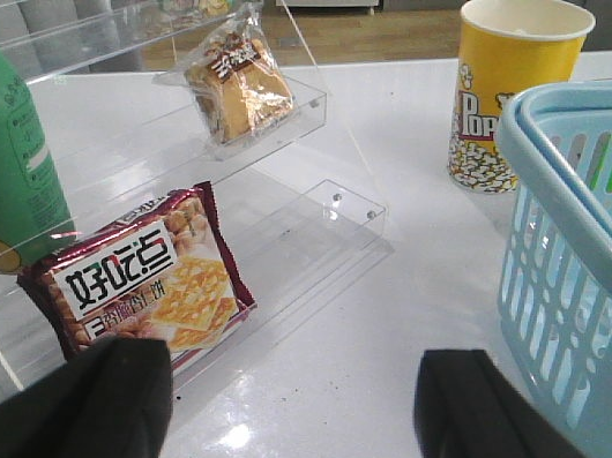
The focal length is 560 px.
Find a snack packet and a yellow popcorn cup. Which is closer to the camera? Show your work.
Snack packet: pixel (154, 276), depth ≈ 41.0 cm
Yellow popcorn cup: pixel (521, 45), depth ≈ 50.4 cm
Comparison: 41.0 < 50.4
Answer: snack packet
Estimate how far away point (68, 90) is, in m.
0.818
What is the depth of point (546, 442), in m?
0.082
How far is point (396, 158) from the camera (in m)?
0.665
